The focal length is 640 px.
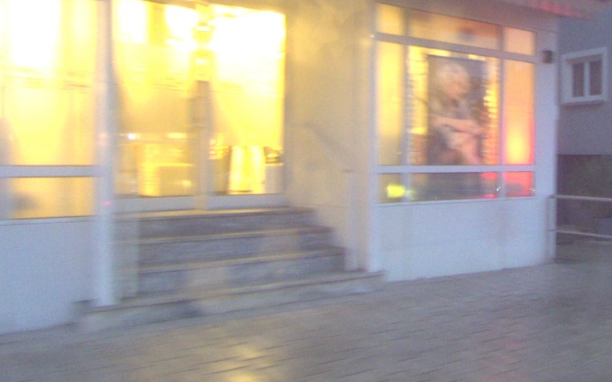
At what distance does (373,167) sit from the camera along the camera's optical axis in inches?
249

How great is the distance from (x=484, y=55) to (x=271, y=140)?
2.82m

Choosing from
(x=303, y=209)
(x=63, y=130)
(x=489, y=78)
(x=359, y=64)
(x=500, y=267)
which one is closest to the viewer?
(x=63, y=130)

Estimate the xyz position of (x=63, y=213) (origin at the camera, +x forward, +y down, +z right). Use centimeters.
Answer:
(535, 16, -182)

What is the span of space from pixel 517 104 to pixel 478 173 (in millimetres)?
1325

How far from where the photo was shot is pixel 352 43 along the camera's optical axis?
21.5 feet

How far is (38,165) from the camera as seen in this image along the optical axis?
5.24 metres

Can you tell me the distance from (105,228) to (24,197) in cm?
62

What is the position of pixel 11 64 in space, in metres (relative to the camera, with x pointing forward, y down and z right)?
(5.15, -0.90, -2.12)

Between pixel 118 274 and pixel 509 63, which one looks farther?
pixel 509 63

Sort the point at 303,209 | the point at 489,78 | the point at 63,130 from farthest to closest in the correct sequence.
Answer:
the point at 489,78
the point at 303,209
the point at 63,130

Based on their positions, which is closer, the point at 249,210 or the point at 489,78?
the point at 249,210

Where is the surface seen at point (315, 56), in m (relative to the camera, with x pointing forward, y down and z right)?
(7.00, -1.40, 0.12)

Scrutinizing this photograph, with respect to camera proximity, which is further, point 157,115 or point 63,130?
point 157,115

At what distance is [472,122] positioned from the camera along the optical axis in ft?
24.3

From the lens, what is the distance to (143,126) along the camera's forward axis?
673 cm

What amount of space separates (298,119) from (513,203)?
2.79m

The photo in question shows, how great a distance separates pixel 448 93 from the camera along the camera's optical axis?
718 centimetres

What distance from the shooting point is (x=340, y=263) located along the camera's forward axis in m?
6.52

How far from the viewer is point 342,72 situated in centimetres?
670

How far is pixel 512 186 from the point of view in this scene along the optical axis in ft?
25.5

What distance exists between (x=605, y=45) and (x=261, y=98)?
9241mm

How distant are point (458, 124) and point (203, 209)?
295 cm
